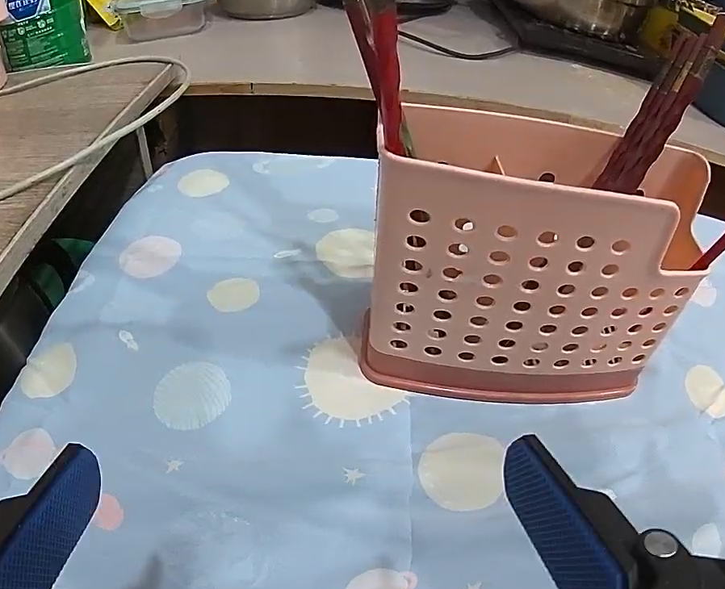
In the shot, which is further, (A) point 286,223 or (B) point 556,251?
(A) point 286,223

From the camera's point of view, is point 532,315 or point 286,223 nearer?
point 532,315

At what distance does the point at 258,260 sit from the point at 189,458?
15.9 centimetres

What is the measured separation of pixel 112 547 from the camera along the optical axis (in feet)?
0.664

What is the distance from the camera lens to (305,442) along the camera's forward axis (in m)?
0.256

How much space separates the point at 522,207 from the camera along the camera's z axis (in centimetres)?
19.3

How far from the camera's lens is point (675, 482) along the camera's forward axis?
0.795ft

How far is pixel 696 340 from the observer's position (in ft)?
1.057

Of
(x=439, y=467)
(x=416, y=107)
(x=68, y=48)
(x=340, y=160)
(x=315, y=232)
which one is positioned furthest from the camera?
(x=68, y=48)

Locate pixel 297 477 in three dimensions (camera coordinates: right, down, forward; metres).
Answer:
(-0.032, 0.094, 0.242)

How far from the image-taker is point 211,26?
2.146 feet

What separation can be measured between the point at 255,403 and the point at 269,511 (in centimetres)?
6.5

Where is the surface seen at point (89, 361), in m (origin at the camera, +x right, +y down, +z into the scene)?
(-0.172, 0.043, 0.278)

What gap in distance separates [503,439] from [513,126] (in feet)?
0.546

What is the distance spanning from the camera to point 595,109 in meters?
0.533

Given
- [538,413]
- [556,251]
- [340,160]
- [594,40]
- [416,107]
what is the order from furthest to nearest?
[594,40] > [340,160] > [538,413] > [416,107] > [556,251]

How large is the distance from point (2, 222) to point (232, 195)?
0.194 metres

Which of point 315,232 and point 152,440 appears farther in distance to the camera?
point 315,232

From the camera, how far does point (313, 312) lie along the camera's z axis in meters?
0.322

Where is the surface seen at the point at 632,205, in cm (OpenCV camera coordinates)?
(11.5, -3.7, 18.5)

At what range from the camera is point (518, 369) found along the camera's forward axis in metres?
0.268

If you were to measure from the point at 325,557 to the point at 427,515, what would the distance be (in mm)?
55

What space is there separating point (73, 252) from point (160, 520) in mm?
411
